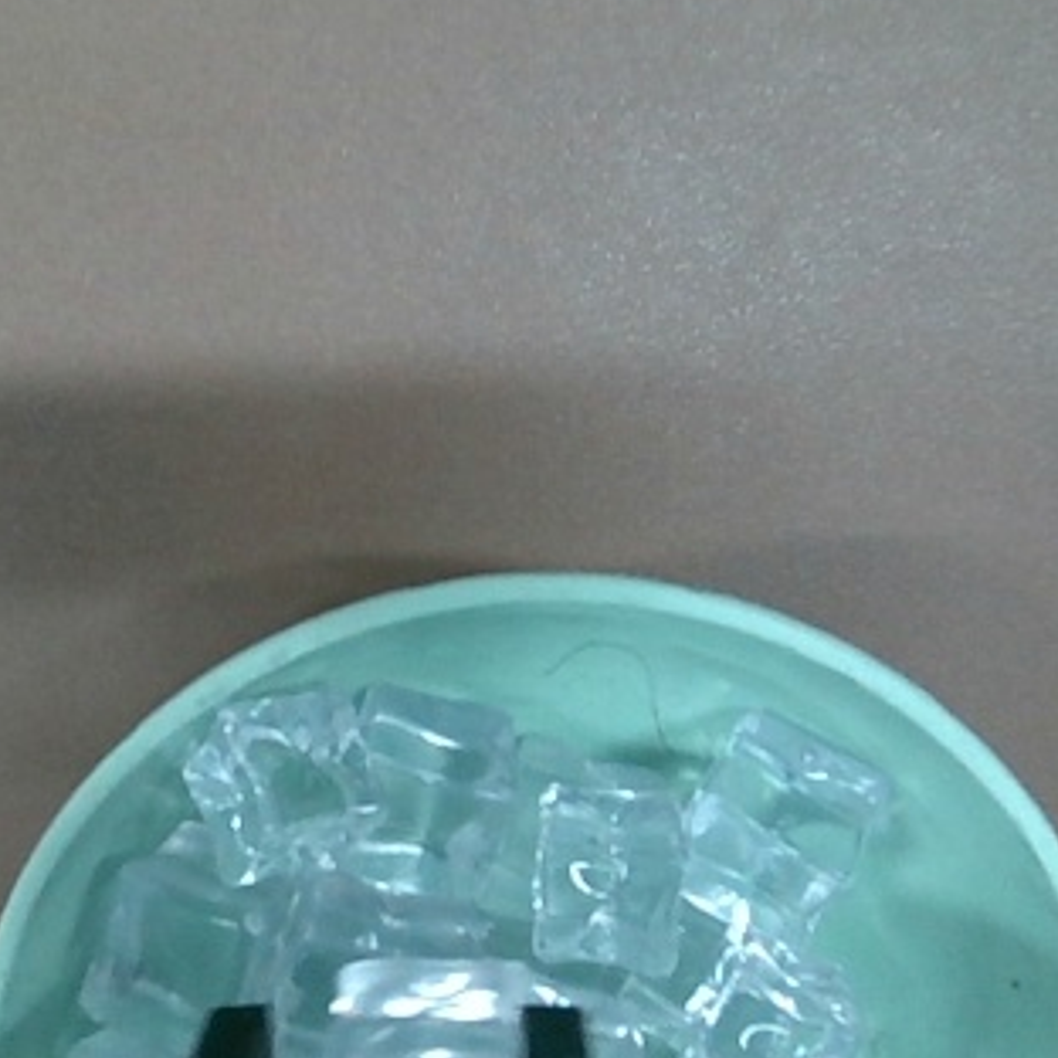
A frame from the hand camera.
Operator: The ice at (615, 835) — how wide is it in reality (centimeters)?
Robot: 2.0 centimeters
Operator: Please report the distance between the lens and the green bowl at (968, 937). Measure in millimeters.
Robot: 174 millimeters
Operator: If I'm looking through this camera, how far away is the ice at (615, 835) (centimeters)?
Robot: 18.1 centimeters
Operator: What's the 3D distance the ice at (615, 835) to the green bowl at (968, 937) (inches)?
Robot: 1.9 inches
